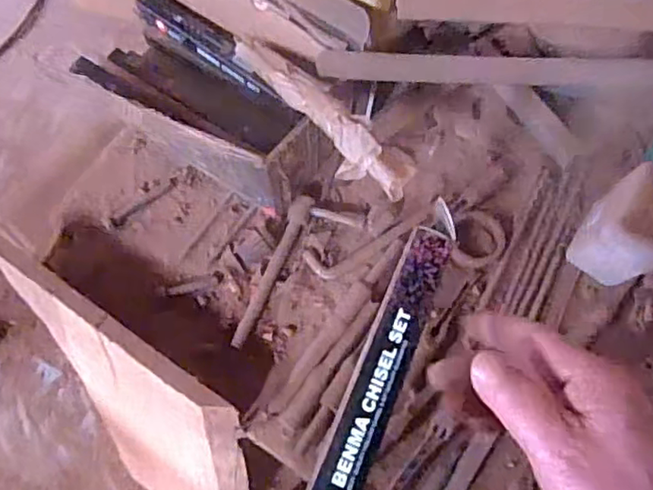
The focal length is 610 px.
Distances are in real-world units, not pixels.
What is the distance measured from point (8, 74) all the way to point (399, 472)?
142.5 centimetres

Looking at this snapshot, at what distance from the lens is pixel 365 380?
0.300 m

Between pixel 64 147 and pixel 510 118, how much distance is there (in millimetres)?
1196

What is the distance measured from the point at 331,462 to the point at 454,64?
0.475m

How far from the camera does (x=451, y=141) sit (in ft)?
2.070

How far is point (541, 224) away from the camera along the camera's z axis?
60.3 centimetres

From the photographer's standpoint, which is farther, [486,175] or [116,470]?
[116,470]

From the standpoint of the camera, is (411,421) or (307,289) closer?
(411,421)

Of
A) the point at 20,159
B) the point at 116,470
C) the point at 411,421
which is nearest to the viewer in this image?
the point at 411,421

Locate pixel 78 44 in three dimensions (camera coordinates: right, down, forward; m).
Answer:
(-0.615, -0.499, 1.474)

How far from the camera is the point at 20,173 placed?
4.749 ft

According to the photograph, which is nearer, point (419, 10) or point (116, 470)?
point (419, 10)

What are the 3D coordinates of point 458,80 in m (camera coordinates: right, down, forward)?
(0.139, -0.175, 0.636)

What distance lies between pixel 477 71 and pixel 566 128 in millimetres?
106

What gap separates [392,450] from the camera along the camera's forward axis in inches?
20.49

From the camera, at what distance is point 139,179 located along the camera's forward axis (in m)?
0.620

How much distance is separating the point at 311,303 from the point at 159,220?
0.576 ft

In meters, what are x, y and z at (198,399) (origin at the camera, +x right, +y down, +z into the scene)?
(-0.104, 0.124, 0.502)

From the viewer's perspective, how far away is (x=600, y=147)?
0.612 m

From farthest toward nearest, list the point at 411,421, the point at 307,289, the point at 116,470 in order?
the point at 116,470
the point at 307,289
the point at 411,421

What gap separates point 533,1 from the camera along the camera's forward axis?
59.7 centimetres

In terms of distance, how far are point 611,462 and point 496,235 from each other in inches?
13.47

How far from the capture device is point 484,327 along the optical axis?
13.02 inches
